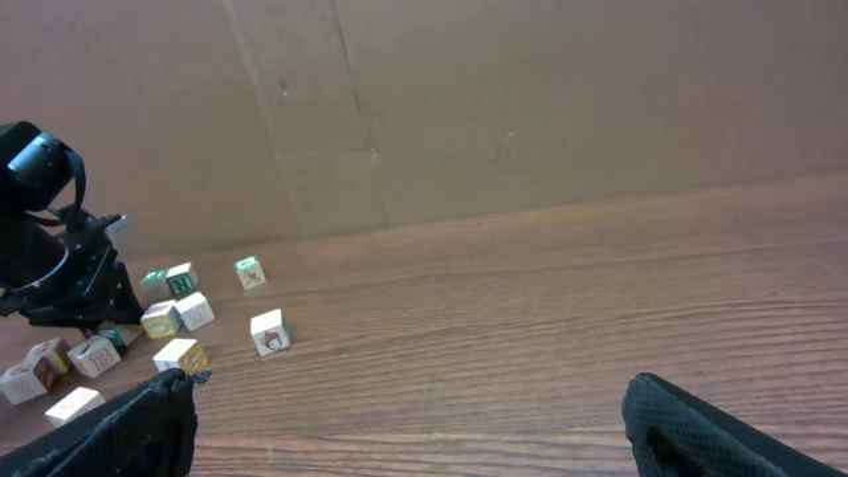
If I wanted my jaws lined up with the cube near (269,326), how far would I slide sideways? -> 0.149 meters to the left, more or less.
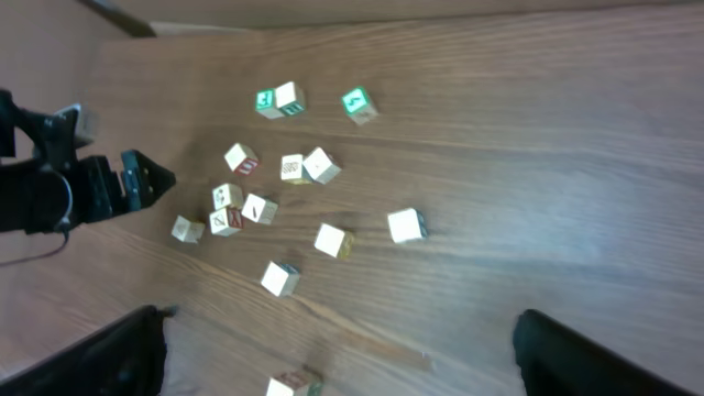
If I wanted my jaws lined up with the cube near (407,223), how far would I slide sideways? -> 0.059 meters to the right, more or less.
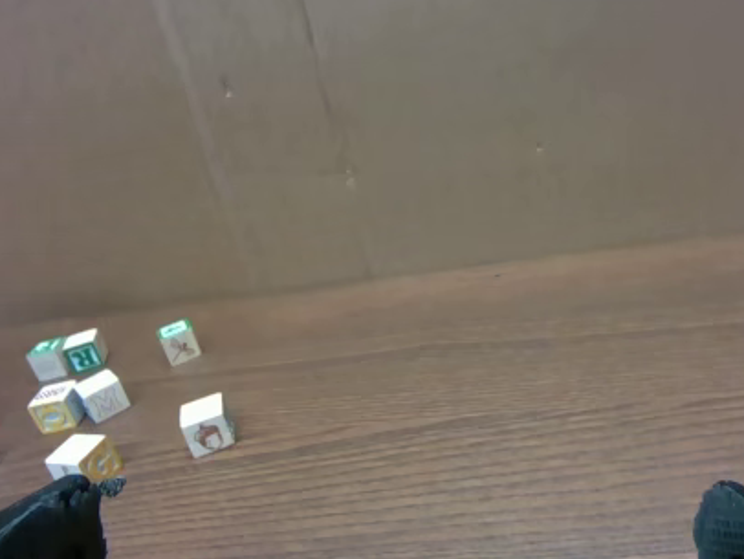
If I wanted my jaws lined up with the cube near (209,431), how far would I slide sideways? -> 0.147 meters to the left, more or less.
